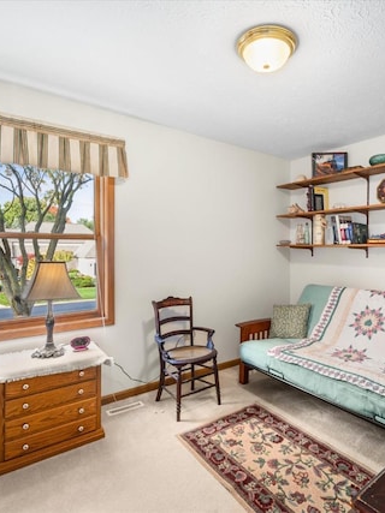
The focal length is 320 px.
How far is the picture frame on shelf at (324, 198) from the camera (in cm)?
362.7
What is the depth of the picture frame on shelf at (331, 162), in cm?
352.0
